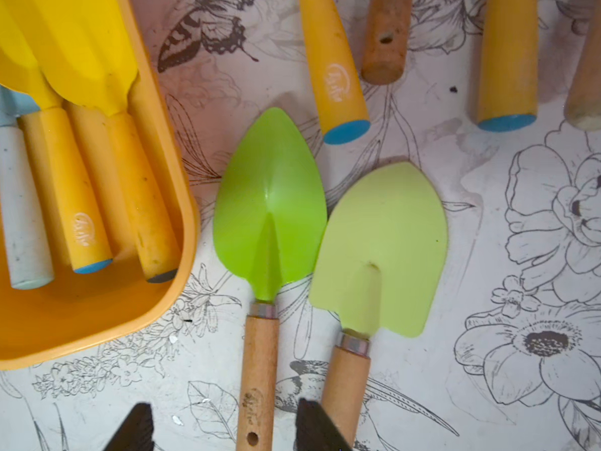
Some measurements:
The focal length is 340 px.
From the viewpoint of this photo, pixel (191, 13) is 213mm away.
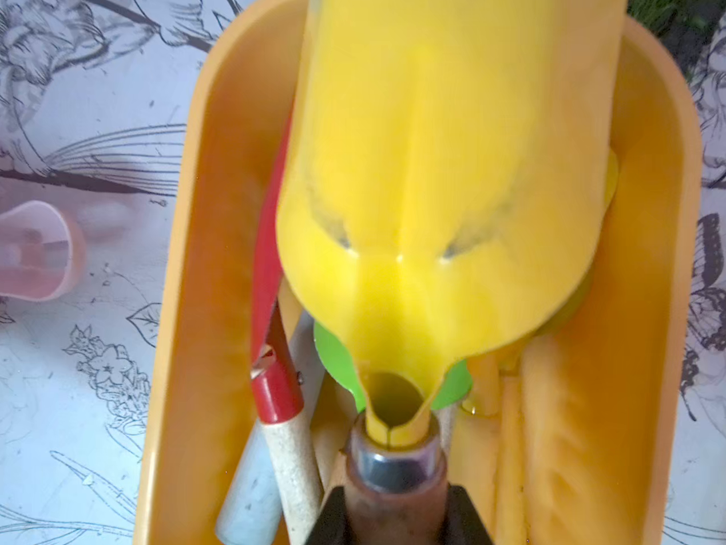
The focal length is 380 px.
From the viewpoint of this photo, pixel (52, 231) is 177mm away.
